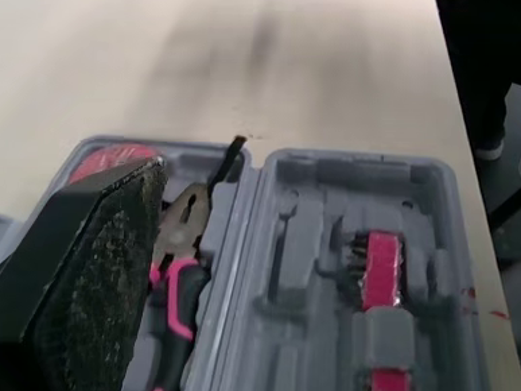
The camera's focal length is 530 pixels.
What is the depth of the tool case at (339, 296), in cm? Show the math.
Real size ≈ 13.1 cm
Edge pixels: (202, 296), (474, 296)
Size in the image = 474 - 202 = 272 px
Depth = focal length * real size / size in the image = 530 * 13.1 / 272 = 25.5 cm
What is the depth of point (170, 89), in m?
0.42
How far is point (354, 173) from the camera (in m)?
0.33
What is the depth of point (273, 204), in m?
0.31
